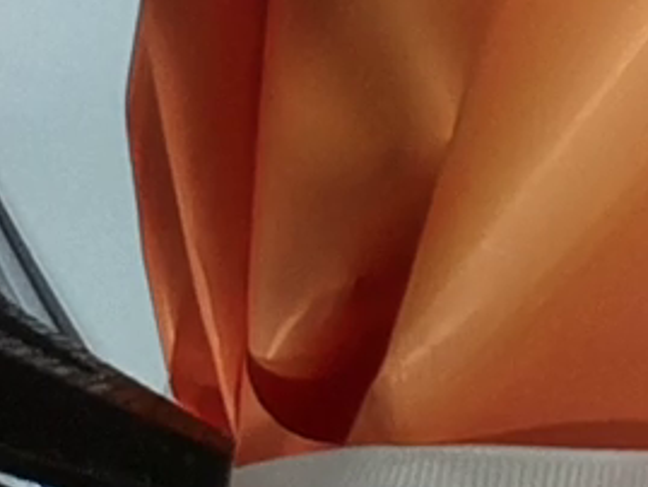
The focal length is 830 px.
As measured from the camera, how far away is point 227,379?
12.2 cm

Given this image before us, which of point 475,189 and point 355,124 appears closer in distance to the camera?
point 475,189

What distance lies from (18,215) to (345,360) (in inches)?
11.01

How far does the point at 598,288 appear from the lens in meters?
0.067

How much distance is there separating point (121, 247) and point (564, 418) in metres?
0.229

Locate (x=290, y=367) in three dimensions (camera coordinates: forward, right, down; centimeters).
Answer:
(11.6, -0.5, 1.7)

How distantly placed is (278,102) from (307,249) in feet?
0.064

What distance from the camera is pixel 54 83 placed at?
31.2 centimetres

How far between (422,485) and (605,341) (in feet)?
0.070

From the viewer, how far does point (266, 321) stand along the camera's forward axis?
0.115 metres

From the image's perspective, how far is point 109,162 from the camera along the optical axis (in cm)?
28.4

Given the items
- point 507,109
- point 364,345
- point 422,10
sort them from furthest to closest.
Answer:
1. point 364,345
2. point 422,10
3. point 507,109

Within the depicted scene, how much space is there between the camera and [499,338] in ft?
0.230

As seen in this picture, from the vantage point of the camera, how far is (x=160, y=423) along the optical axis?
7.1 centimetres

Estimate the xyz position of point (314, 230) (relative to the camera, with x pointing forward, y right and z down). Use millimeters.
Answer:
(106, -1, -2)

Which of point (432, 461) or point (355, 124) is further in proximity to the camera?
point (355, 124)

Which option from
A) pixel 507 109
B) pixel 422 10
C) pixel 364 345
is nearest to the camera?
pixel 507 109

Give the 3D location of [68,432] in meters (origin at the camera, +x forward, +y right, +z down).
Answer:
(0.066, -0.021, 0.016)

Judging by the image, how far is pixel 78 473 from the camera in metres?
0.067

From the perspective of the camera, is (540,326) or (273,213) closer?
(540,326)

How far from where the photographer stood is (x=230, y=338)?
119mm

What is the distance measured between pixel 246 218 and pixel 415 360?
0.045 metres

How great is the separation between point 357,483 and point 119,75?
22.3 cm
